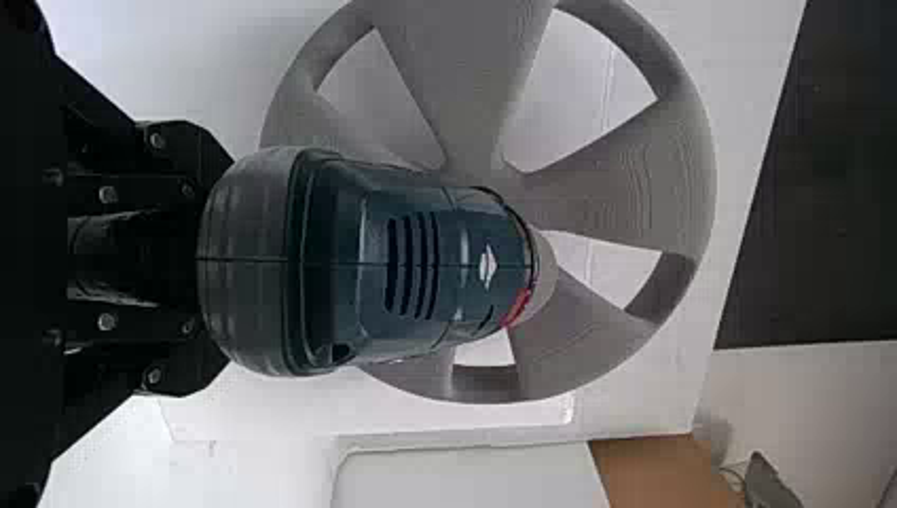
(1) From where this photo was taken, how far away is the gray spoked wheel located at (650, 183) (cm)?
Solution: 26.6
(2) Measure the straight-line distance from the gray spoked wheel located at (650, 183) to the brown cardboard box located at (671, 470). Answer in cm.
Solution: 121.4
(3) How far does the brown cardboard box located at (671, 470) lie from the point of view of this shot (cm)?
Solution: 120.1
